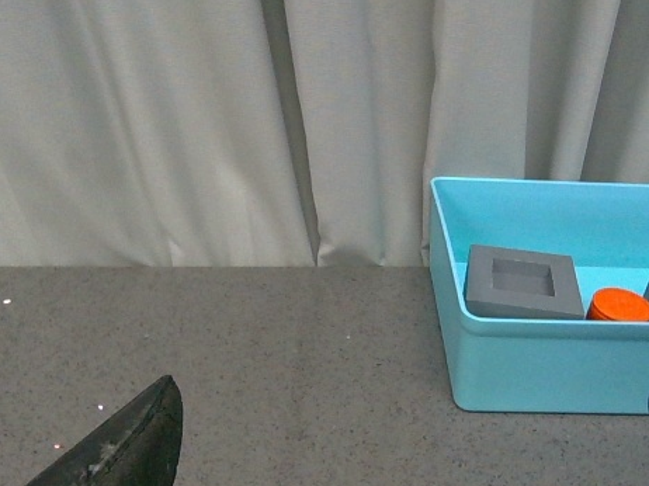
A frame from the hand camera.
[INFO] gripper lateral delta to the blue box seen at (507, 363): Right: 102 millimetres
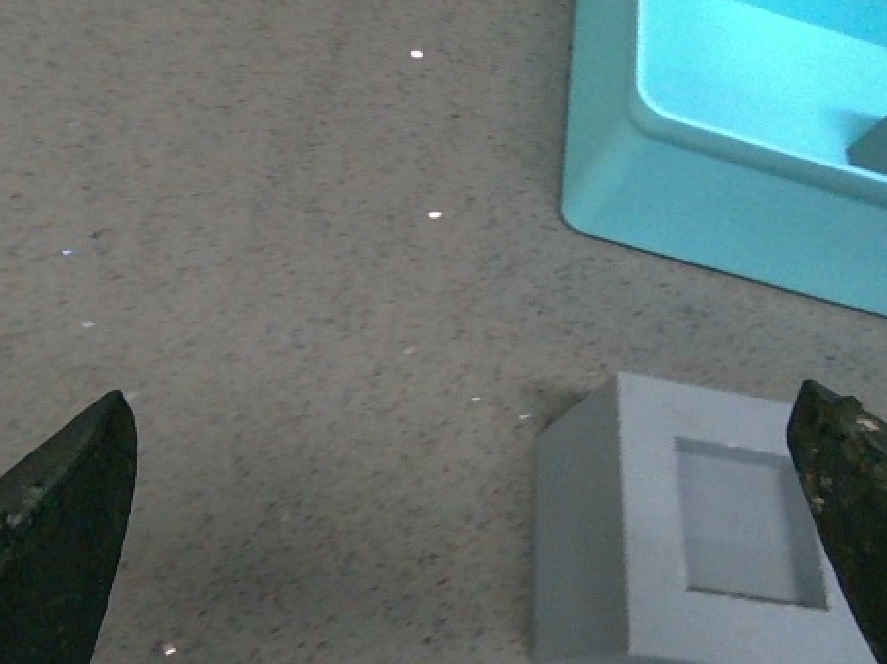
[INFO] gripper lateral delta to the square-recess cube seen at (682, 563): Right: 85 millimetres
